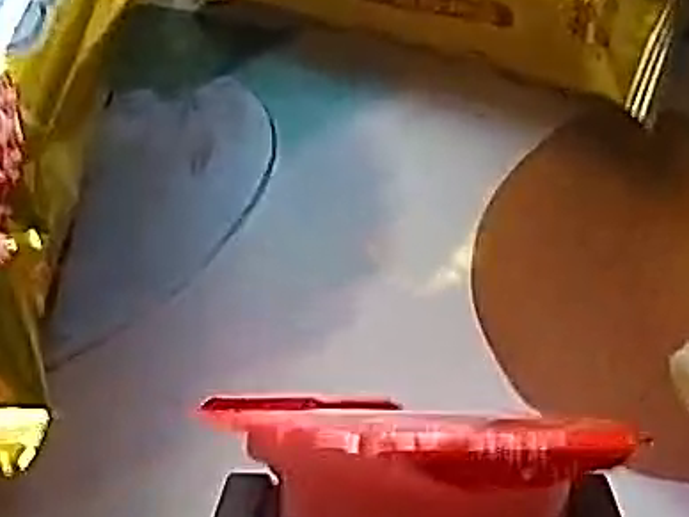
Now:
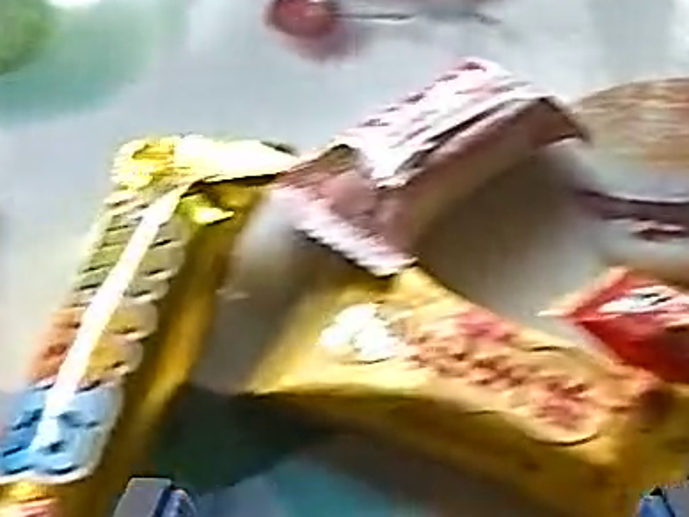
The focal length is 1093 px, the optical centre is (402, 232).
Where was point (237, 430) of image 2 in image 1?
[198, 38]
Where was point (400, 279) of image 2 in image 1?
out of view
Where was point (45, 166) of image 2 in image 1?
out of view
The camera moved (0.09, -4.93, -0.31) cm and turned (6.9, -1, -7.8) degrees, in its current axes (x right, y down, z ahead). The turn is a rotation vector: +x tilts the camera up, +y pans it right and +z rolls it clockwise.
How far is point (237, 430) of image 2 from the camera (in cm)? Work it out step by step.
Match in image 1: (198, 38)
Lens distortion: small
Corrected for the turn = (198, 38) rotated by (-6.9, 1, 7.8) degrees = (239, 148)
Parallax in y = 148 - 430 = -282 px
Pixels from centre = 148 - 232 = -84 px
Depth = (focal length * move down - pixels from centre * move ahead) / parallax = (1093 * (-4.93) - (-84) * (-0.31)) / (-282) = (-5388.49 - 26.04) / (-282) = -5414.53 / (-282) = 19.2 cm
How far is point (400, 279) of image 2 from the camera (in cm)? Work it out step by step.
Match in image 1: out of view, so can't triangulate
Depth by eye ≈ 19.7 cm
